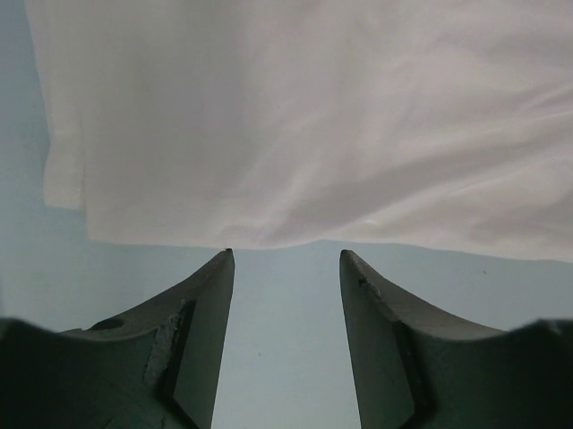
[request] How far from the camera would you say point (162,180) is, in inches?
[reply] 7.2 inches.
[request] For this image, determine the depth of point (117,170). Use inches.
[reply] 7.1 inches.
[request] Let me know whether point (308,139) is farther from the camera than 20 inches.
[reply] No.
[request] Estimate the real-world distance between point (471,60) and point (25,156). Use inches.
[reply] 9.0 inches.
